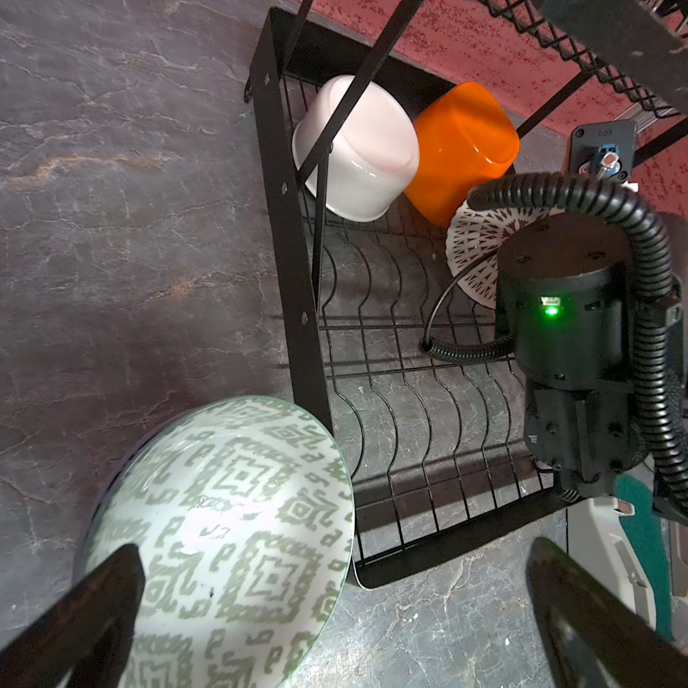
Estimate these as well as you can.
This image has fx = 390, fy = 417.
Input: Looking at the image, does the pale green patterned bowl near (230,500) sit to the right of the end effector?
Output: no
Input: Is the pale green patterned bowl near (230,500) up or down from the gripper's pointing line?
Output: Move the gripper down.
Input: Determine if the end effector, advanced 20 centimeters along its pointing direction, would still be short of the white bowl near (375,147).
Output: yes
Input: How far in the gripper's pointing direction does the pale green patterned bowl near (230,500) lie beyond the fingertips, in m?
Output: Roughly 0.08 meters ahead of the tips.
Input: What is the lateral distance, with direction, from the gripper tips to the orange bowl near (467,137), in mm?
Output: 120 millimeters right, more or less.
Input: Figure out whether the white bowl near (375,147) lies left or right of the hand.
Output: It's right for the white bowl near (375,147).
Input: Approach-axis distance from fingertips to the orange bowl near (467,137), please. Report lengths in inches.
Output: 12 inches or so.
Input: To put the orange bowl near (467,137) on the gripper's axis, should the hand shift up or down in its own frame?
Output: It's up.
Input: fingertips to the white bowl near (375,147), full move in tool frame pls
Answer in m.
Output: It's 0.04 meters right, 0.08 meters up and 0.28 meters forward in the gripper's frame.
